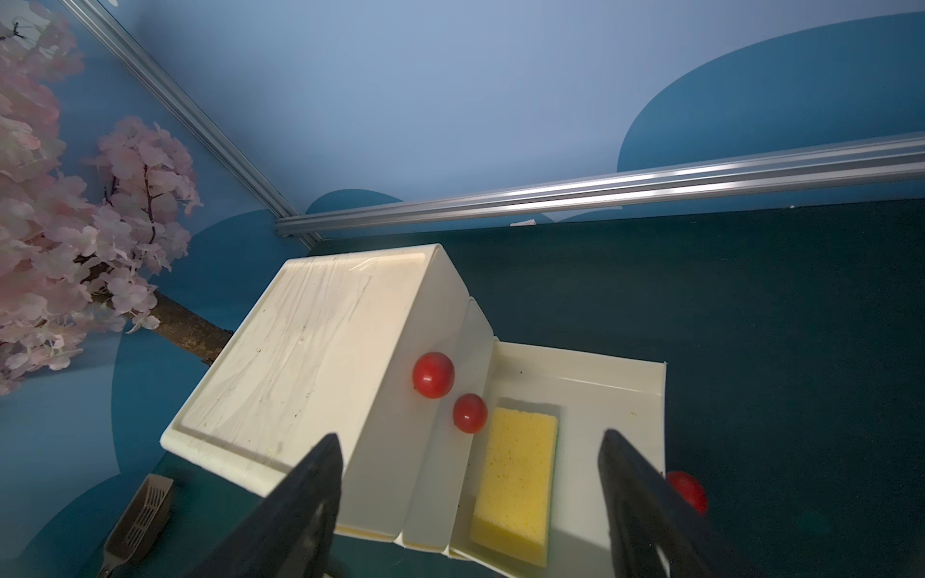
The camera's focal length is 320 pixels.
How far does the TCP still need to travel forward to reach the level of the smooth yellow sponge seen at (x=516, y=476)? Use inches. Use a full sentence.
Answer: Ignoring sideways offset, the smooth yellow sponge seen at (x=516, y=476) is ahead of the fingertips along the gripper's pointing direction by 5.6 in.
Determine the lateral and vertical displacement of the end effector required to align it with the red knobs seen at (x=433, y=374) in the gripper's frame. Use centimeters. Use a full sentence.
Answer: In the tool frame, pointing the fingers straight at the red knobs seen at (x=433, y=374) calls for a shift of 2.2 cm to the left and 7.8 cm down.
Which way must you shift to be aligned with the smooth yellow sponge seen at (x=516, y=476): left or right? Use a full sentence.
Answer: To center on the smooth yellow sponge seen at (x=516, y=476), the arm must translate right.
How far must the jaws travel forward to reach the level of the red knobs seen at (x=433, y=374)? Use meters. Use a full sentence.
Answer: Measured along the approach axis, the fingertips are short of the red knobs seen at (x=433, y=374) by 0.117 m.
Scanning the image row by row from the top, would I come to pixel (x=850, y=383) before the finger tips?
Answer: Yes.
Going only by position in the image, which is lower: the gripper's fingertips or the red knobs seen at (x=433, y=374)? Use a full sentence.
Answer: In the image, the gripper's fingertips appear lower than the red knobs seen at (x=433, y=374).
